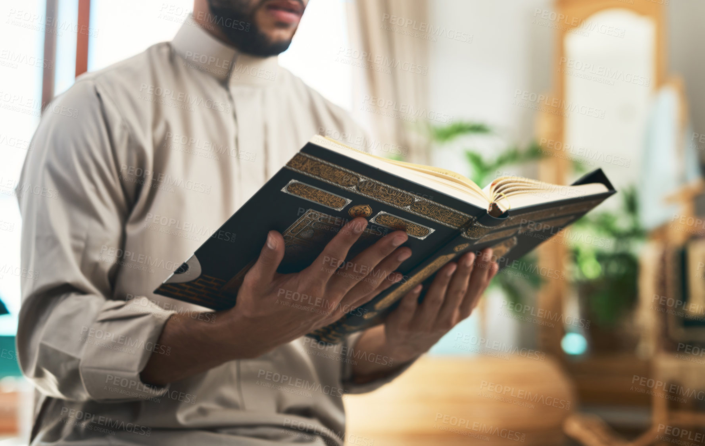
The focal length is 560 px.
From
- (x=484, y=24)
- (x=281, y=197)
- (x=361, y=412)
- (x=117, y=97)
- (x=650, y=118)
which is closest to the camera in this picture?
(x=281, y=197)

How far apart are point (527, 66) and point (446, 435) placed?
2976 mm

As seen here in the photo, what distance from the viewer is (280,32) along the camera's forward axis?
3.16 feet

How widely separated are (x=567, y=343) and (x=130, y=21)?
10.9 ft

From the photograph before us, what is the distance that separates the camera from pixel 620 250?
12.1 feet

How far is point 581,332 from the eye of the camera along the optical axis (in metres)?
3.79

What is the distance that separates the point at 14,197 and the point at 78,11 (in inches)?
39.6

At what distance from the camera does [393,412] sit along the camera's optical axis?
230cm

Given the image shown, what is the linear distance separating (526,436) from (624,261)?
1737 mm

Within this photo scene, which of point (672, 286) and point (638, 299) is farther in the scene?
point (638, 299)

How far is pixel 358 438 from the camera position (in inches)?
89.3

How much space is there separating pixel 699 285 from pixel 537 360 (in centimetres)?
95

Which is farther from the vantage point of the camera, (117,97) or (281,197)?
(117,97)

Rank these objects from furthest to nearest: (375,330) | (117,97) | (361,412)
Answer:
(361,412)
(375,330)
(117,97)

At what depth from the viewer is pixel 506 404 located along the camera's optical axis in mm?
2422

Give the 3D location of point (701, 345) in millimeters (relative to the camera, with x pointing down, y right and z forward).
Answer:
(615, 1748, 2807)

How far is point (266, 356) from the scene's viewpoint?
917 mm

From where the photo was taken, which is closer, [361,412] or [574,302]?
[361,412]

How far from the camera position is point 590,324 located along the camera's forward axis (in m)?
3.78

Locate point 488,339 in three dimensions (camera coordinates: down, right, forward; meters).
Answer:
(0.83, 0.96, 3.98)

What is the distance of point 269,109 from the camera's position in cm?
107

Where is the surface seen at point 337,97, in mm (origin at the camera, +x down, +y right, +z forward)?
(-819, -101, 3658)

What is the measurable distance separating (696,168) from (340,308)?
11.3 feet
